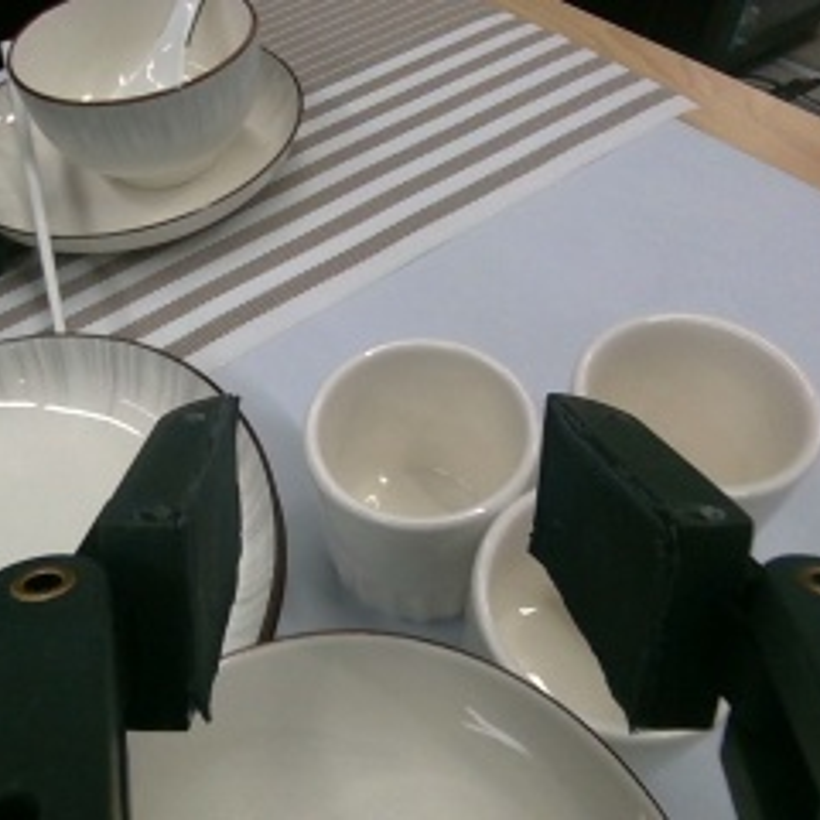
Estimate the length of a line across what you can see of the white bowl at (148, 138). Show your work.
True size ~ 9.9 cm
Opposite edges: (22, 93), (254, 93)
Size in pixels = 254 - 22 = 232 px
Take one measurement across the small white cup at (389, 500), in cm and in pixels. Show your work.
True size ~ 7.9 cm
Opposite edges: (344, 583), (473, 349)
Size in pixels = sqrt((473 - 344)**2 + (583 - 349)**2) = 267 px
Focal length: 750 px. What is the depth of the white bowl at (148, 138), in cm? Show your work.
Depth = focal length * true size / size in pixels = 750 * 9.9 / 232 = 32.0 cm
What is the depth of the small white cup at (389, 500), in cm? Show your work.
Depth = focal length * true size / size in pixels = 750 * 7.9 / 267 = 22.2 cm
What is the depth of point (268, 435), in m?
0.29
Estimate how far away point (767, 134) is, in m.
0.41
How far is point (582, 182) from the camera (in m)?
0.36
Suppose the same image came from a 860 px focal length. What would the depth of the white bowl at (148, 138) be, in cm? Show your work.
Depth = focal length * true size / size in pixels = 860 * 9.9 / 232 = 36.7 cm
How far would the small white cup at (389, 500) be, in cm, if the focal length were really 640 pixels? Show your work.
Depth = focal length * true size / size in pixels = 640 * 7.9 / 267 = 18.9 cm
